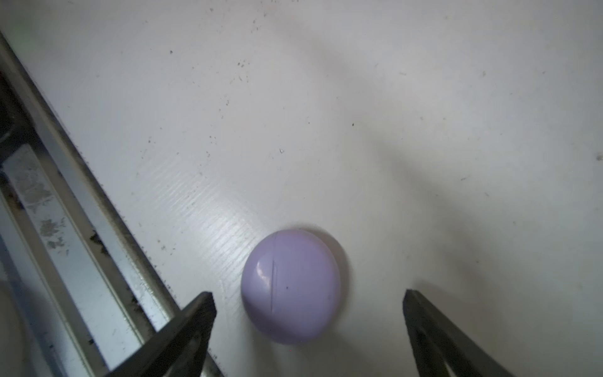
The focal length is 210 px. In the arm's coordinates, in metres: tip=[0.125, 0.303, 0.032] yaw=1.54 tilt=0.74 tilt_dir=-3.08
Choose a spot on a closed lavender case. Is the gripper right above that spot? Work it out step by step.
Closed lavender case: at (291, 286)
Spot straight below the gripper: (307, 302)
Offset right in the picture ≈ -0.008 m
Offset up in the picture ≈ 0.006 m
Picture right, in the arm's axes = (cos(yaw), sin(yaw)) = (cos(1.54), sin(1.54)) = (0.031, 1.000)
Picture up, in the arm's axes = (-sin(yaw), cos(yaw)) = (-1.000, 0.031)
Move = offset right × picture right + offset up × picture up = -0.008 × (0.031, 1.000) + 0.006 × (-1.000, 0.031) = (-0.006, -0.008) m
Goal = tip + move = (0.125, 0.303) + (-0.006, -0.008) = (0.119, 0.295) m
Distance to move = √((-0.006)² + (-0.008)²) = 0.010 m
Lined up (within 0.02 m)? 0.010 < 0.02, so yes
